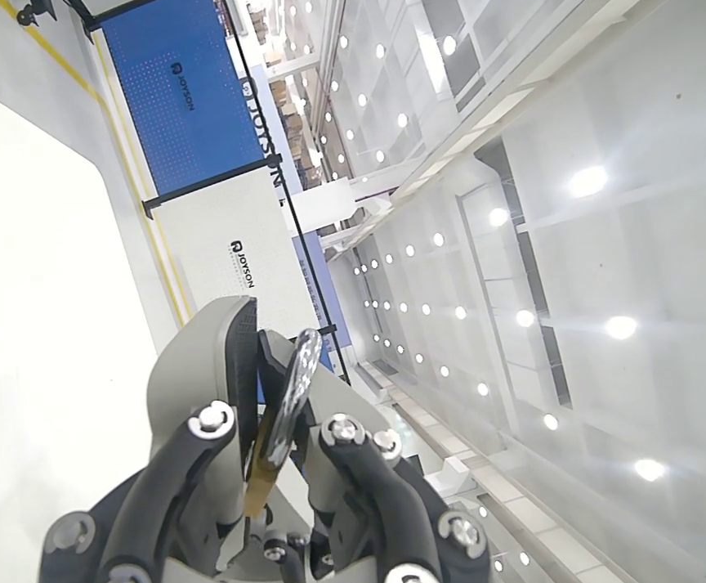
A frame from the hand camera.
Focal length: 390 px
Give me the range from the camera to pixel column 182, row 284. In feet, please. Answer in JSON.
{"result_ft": 9.1}
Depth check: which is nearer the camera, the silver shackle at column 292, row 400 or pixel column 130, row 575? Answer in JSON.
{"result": "pixel column 130, row 575"}
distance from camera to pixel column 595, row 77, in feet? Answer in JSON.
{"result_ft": 13.4}
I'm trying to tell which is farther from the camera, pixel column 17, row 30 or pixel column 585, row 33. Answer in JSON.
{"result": "pixel column 585, row 33"}
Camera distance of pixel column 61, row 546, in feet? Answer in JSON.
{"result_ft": 0.2}
